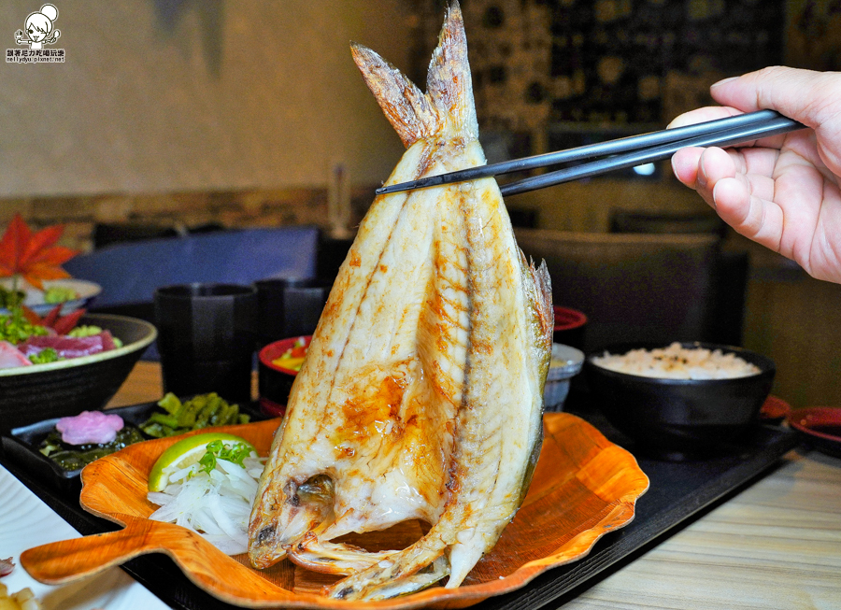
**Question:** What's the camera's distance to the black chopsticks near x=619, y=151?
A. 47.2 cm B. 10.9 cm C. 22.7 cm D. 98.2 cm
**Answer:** A

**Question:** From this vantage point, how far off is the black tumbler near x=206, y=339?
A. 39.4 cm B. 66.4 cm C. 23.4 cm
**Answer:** B

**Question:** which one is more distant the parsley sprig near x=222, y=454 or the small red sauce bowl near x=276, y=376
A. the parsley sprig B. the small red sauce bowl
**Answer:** B

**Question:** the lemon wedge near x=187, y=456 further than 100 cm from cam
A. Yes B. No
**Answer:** B

